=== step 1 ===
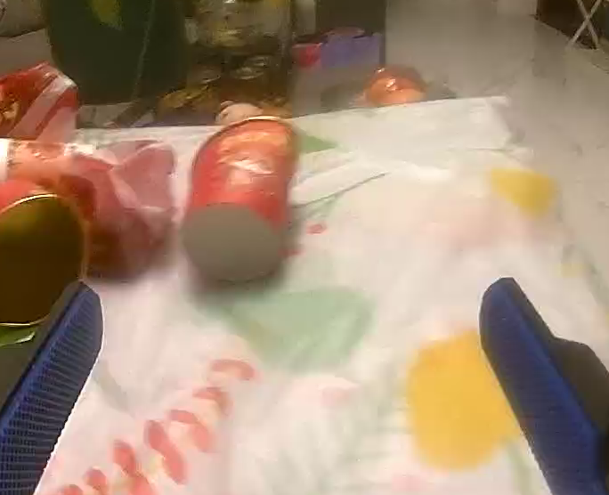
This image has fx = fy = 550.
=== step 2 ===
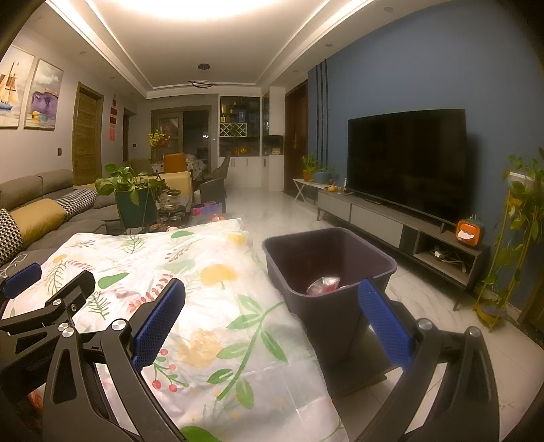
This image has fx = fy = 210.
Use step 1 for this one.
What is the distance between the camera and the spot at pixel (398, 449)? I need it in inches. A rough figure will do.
8 inches

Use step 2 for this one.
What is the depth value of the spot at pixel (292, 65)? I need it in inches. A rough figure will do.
107 inches

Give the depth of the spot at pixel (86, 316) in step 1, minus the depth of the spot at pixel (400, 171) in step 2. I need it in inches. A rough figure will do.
-55 inches

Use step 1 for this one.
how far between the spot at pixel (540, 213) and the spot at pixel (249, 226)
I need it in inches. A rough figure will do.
7 inches

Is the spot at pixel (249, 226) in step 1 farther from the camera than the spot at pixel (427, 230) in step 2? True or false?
False

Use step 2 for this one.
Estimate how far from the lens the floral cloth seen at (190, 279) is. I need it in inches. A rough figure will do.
13 inches

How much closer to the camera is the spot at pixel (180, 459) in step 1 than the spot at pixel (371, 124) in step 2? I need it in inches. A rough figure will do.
60 inches

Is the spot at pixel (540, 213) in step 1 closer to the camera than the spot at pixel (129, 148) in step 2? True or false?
True

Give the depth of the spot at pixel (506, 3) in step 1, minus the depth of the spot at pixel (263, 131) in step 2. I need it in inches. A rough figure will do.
-33 inches

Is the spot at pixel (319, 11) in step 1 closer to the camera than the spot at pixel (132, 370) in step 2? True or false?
False

